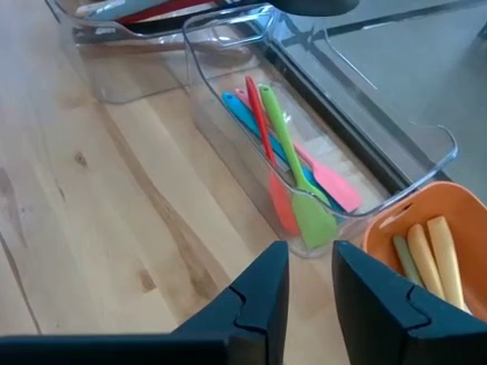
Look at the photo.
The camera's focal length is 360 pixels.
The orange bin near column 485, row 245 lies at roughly 34.6 centimetres from the camera.
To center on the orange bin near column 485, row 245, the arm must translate right.
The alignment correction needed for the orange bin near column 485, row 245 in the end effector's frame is 18.4 centimetres to the right and 10.9 centimetres down.
